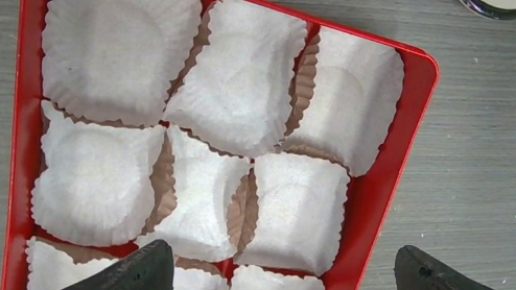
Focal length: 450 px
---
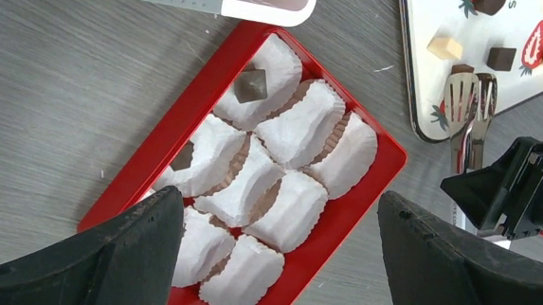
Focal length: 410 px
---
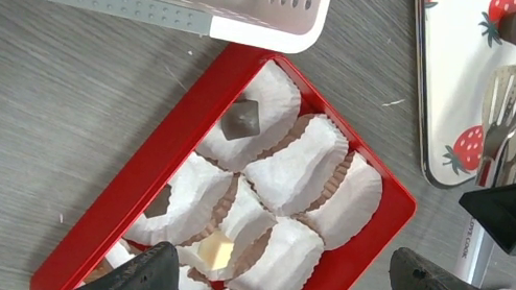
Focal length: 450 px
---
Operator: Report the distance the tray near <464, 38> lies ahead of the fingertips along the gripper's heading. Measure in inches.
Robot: 11.6 inches
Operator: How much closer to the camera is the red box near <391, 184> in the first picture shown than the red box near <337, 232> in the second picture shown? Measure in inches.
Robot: 6.2 inches
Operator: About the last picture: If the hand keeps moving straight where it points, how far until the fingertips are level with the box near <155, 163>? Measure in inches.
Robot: 4.9 inches
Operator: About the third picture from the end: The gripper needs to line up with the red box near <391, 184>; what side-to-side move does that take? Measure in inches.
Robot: 2.4 inches to the right
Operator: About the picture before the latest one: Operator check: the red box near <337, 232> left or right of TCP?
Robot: right
